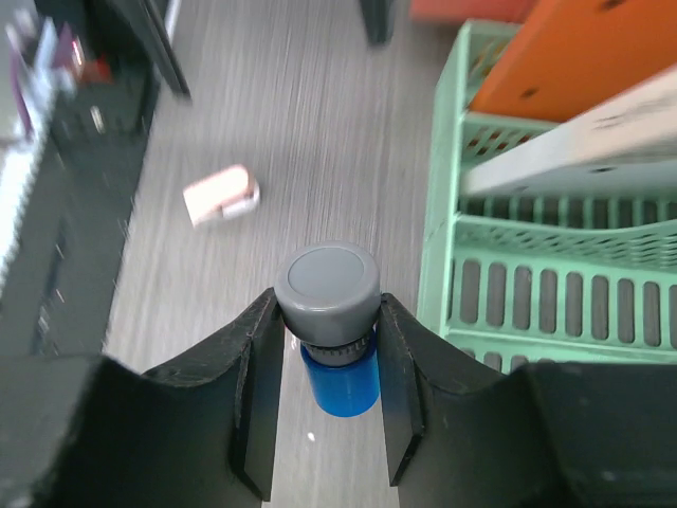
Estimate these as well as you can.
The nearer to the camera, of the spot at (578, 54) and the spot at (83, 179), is the spot at (578, 54).
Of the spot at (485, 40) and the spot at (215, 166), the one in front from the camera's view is the spot at (485, 40).
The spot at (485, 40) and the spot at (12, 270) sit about 45.7 cm from each other.
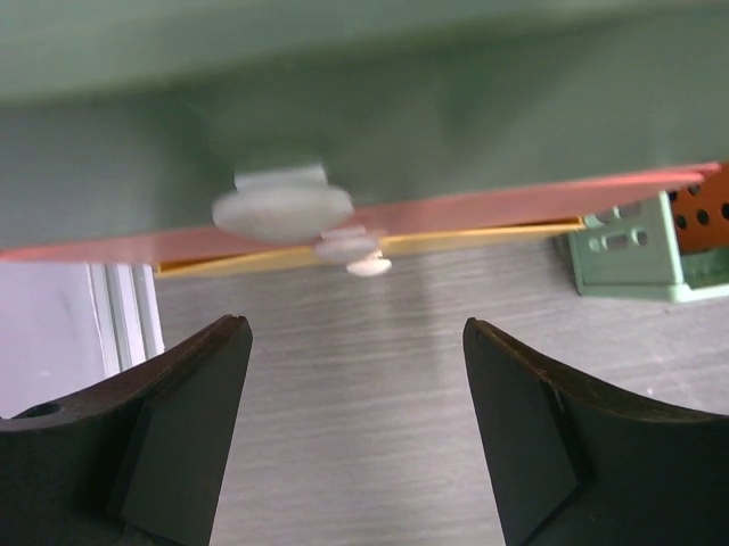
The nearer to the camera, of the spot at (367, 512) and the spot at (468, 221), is the spot at (468, 221).
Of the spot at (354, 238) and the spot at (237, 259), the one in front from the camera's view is the spot at (354, 238).
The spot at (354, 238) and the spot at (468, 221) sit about 3.9 cm from each other.
